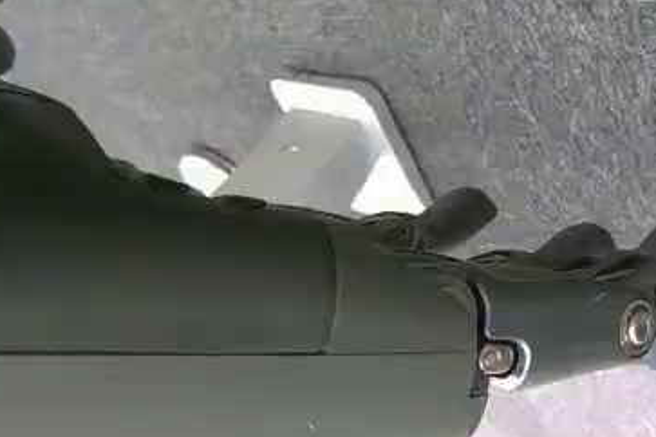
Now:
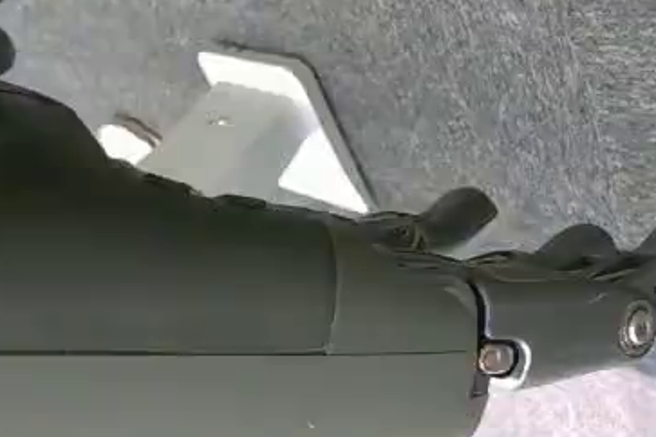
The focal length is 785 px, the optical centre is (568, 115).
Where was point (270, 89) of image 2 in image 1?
[340, 113]
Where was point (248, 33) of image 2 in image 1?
[318, 58]
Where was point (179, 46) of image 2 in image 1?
[252, 75]
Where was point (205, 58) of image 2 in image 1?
[277, 86]
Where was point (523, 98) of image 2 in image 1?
[594, 111]
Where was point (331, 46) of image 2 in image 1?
[399, 67]
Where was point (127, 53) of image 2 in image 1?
[203, 84]
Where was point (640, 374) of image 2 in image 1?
out of view
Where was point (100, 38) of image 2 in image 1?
[177, 71]
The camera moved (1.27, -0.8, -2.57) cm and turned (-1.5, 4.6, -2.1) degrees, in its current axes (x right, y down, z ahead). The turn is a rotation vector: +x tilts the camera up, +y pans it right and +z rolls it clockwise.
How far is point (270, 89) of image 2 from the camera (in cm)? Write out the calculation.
In image 1: (340, 113)
Lens distortion: small
With the camera's turn undone = (340, 113) rotated by (1.5, -4.6, 2.1) degrees = (270, 82)
Parallax in y = 82 - 89 = -7 px, too small to triangulate
Depth ≈ 127.4 cm
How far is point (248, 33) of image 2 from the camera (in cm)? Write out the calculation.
In image 1: (318, 58)
Lens distortion: small
With the camera's turn undone = (318, 58) rotated by (1.5, -4.6, 2.1) degrees = (249, 25)
Parallax in y = 25 - 33 = -8 px, too small to triangulate
Depth ≈ 125.3 cm
